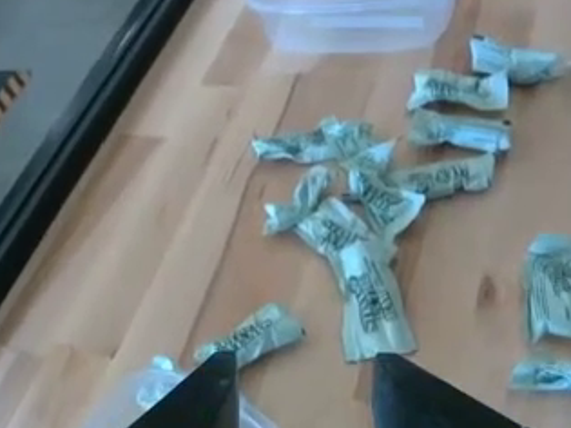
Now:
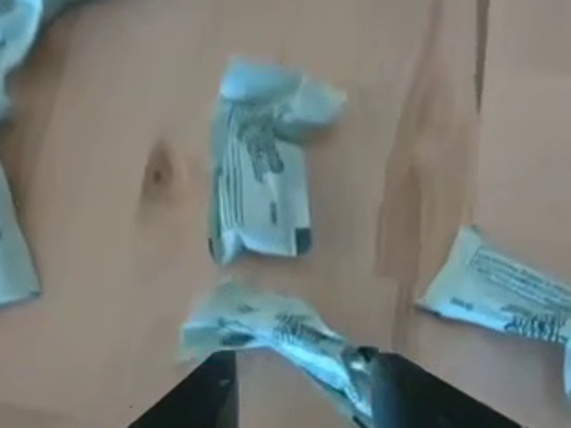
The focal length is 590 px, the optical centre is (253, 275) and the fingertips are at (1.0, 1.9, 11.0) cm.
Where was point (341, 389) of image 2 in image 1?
out of view
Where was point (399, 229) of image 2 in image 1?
out of view
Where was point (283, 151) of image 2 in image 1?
out of view
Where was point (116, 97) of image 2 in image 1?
[459, 250]
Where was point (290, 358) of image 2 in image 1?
out of view
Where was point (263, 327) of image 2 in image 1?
[569, 369]
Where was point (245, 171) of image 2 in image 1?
[548, 290]
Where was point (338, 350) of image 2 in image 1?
out of view
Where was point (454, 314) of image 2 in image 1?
out of view
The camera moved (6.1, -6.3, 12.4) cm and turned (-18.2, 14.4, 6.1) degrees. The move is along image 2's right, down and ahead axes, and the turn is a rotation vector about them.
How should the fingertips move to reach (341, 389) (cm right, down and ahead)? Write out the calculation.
Same point in image 1: out of view, so can't triangulate
Depth ~ 13.5 cm
Right of the camera = (x - centre x) * depth / focal length = (341 - 253) * 13.5 / 590 = 2.0 cm
Down from the camera = (y - centre y) * depth / focal length = (389 - 275) * 13.5 / 590 = 2.6 cm
From the fingertips = (right, down, depth) - fingertips = (2.0, 2.6, 13.5) - (1.0, 1.9, 11.0) = (1.0, 0.7, 2.5) cm
Between the fingers? no
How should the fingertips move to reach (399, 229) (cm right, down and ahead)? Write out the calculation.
Same point in image 1: out of view, so can't triangulate
Depth ~ 15.1 cm
Right of the camera = (x - centre x) * depth / focal length = (399 - 253) * 15.1 / 590 = 3.7 cm
Down from the camera = (y - centre y) * depth / focal length = (229 - 275) * 15.1 / 590 = -1.2 cm
From the fingertips = (right, down, depth) - fingertips = (3.7, -1.2, 15.1) - (1.0, 1.9, 11.0) = (2.7, -3.1, 4.1) cm
Between the fingers? no
